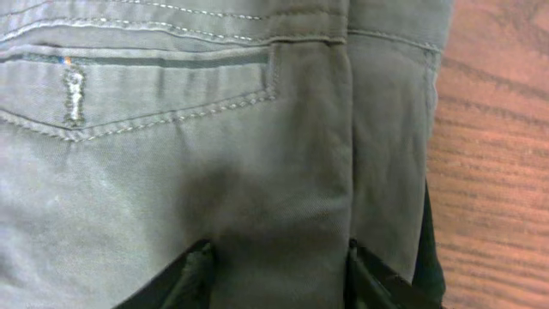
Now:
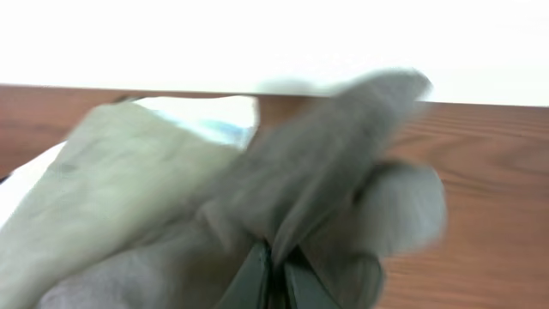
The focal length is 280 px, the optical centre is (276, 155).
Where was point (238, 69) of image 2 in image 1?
out of view
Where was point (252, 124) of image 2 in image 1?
out of view
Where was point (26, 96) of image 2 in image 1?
out of view
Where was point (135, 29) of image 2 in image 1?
out of view
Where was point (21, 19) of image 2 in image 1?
out of view
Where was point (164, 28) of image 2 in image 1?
out of view
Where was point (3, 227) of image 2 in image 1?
out of view
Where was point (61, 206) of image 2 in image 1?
out of view
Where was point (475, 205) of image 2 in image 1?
out of view
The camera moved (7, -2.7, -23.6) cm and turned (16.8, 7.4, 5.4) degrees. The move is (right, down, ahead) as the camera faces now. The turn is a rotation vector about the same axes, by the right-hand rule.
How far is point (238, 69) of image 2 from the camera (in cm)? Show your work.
In image 1: out of view, so can't triangulate
Depth by eye ≈ 40.4 cm
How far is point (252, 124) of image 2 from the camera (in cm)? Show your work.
In image 1: out of view, so can't triangulate
Depth by eye ≈ 40.3 cm
